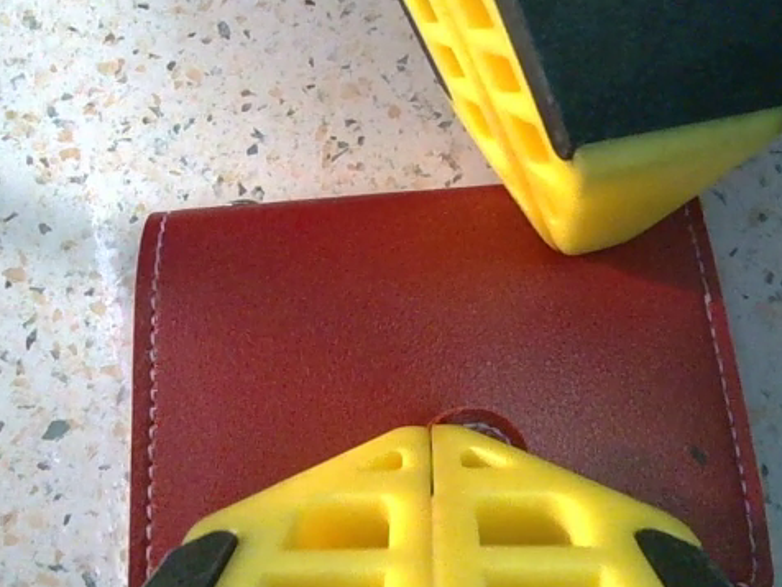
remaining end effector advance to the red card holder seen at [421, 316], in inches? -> 1.3
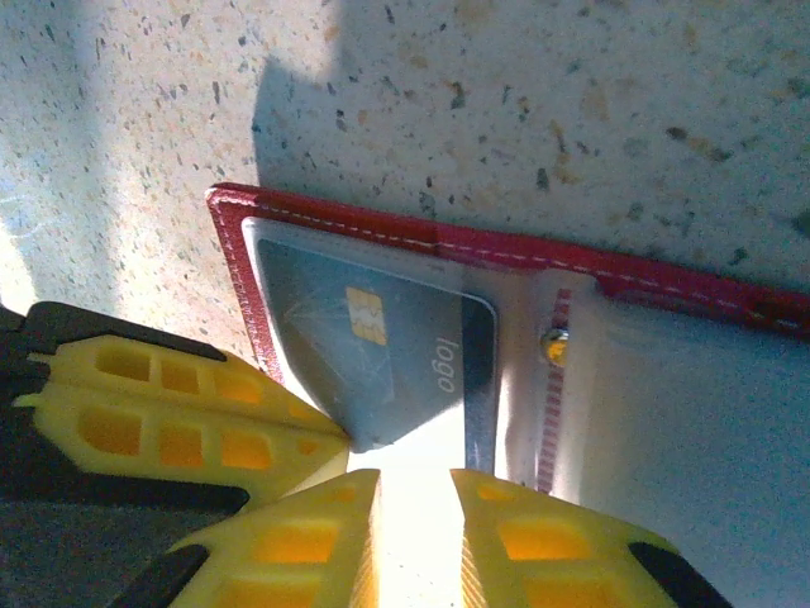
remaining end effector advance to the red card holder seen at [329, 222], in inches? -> 0.8
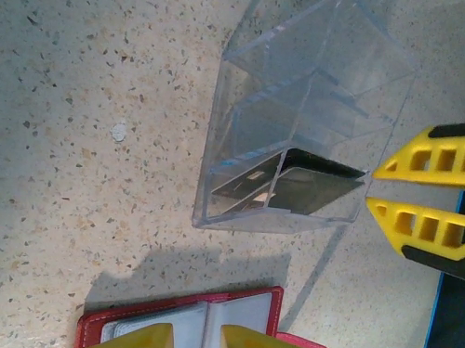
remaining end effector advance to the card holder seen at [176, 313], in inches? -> 3.1
